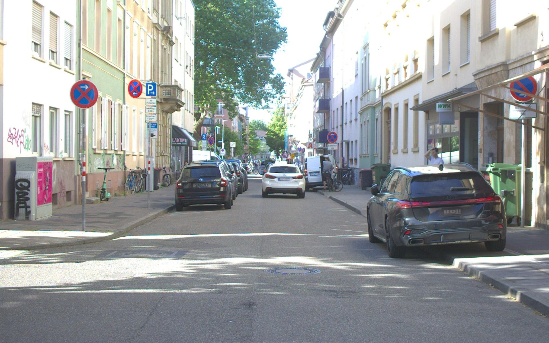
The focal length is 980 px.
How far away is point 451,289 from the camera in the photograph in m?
11.8

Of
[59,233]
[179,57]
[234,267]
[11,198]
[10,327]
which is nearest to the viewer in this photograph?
[10,327]

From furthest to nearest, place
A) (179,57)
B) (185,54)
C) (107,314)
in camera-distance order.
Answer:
(185,54), (179,57), (107,314)

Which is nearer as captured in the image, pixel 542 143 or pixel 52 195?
pixel 542 143

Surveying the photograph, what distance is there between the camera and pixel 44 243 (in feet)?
56.8

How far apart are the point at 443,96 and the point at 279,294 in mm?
22912

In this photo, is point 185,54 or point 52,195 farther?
point 185,54

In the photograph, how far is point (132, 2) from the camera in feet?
133

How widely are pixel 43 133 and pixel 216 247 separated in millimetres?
11174

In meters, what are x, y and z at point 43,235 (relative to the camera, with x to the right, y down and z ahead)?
(-4.35, 1.27, 18.53)

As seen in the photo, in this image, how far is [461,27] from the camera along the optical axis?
2942 cm

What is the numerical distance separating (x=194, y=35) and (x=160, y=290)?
6088cm

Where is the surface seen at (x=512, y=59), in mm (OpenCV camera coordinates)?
(5640, -2532, 23061)

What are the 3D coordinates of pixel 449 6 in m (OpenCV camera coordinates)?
(5.67, -5.14, 31.36)

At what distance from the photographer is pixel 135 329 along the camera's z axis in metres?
8.63

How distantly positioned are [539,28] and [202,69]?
59384 millimetres

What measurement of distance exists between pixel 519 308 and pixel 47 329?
16.3ft

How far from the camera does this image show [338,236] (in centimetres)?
1960

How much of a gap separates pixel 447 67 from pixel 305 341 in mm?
24909

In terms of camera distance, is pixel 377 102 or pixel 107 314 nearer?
pixel 107 314

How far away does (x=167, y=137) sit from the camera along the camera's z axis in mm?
53017

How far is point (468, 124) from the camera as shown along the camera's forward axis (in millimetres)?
28843

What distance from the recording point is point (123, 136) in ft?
126
